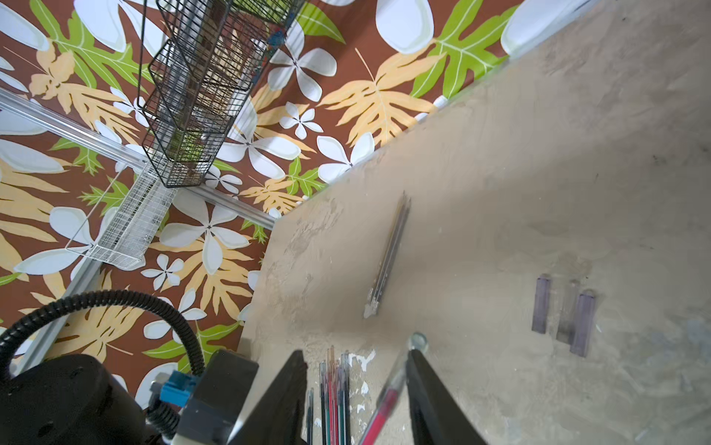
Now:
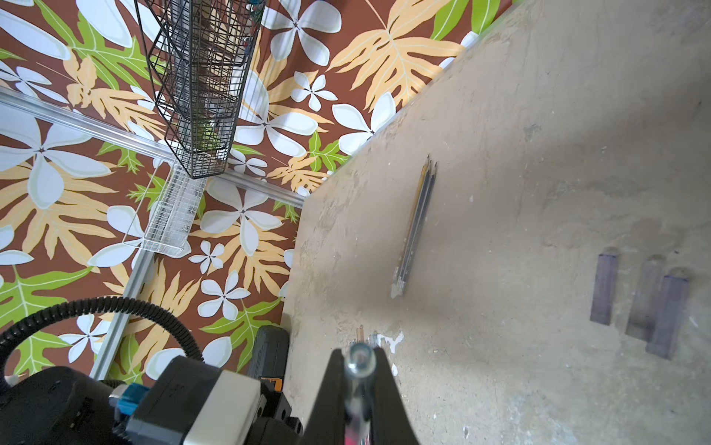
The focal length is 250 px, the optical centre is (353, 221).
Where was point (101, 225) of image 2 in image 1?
[40, 226]
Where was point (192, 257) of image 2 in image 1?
[146, 271]
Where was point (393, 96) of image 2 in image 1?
[374, 136]
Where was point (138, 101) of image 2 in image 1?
[114, 103]
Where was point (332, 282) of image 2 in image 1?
[302, 304]
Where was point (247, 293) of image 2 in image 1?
[203, 314]
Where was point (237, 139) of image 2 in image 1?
[217, 154]
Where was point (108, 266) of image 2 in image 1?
[41, 274]
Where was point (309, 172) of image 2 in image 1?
[284, 195]
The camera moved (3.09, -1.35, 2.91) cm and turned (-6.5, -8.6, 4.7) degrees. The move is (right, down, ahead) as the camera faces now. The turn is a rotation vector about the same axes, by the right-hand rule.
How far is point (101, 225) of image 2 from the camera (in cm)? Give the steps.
Match in image 1: (40, 226)
Lens distortion: small
Corrected for the turn = (40, 226) rotated by (6.5, 8.6, -4.7) degrees = (122, 219)
Shift in x = 122 - 101 = 21 px
Pixels from centre = 122 - 353 = -231 px
Depth = (focal length * move right - pixels from centre * move ahead) / shift = (250 * 3.09 - (-231) * 2.91) / 21 = (772.5 - (-672.21)) / 21 = 1444.71 / 21 = 68.8 cm
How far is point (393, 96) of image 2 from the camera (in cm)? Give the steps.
Match in image 1: (374, 136)
Lens distortion: small, but non-square pixels can throw off triangulation
Estimated depth ~ 51.6 cm
